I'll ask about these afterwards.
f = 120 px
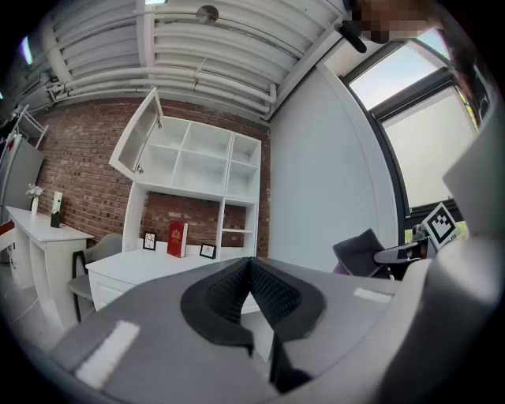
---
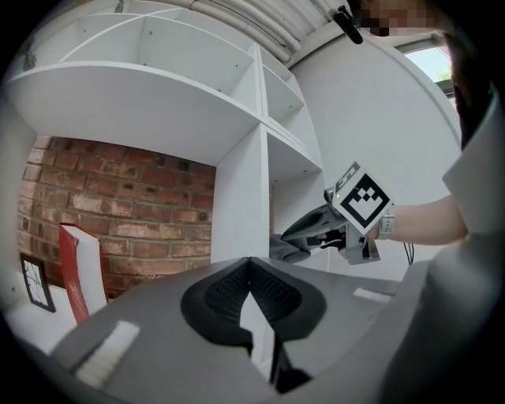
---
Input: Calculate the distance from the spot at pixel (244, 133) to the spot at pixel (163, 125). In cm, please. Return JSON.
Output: {"answer_cm": 17.5}
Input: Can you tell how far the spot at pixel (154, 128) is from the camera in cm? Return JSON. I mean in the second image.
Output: {"answer_cm": 19.5}
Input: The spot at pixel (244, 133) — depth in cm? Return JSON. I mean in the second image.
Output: {"answer_cm": 23.4}
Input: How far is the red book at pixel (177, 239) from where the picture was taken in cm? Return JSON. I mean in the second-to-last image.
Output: {"answer_cm": 82.1}
